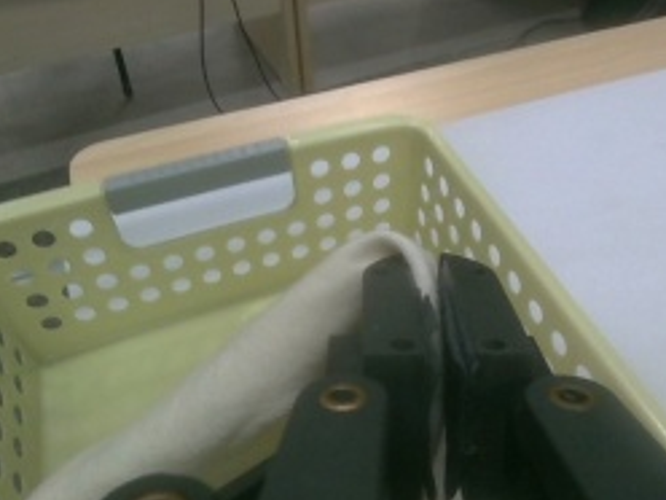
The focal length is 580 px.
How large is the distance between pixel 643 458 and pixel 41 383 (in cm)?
27.3

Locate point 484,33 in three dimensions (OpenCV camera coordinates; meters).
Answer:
(0.470, -0.666, 1.785)

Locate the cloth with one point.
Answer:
(243, 388)

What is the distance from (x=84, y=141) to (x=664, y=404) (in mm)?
1438

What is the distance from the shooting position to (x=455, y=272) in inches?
4.06

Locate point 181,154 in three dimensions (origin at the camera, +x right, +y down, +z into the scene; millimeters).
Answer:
(-105, -66, 413)

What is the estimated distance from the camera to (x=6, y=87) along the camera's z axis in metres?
1.59

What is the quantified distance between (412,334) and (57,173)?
1.44m

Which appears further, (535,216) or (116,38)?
(116,38)

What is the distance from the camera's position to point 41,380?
0.893 ft

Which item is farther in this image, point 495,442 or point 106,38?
point 106,38

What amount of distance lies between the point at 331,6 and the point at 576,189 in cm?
171.2

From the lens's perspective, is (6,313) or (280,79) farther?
(280,79)

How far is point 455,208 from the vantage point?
0.25m

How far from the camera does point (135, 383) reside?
0.27 metres

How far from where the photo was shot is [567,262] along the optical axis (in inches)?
12.12

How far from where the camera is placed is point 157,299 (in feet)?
0.93

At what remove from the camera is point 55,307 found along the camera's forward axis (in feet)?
0.87
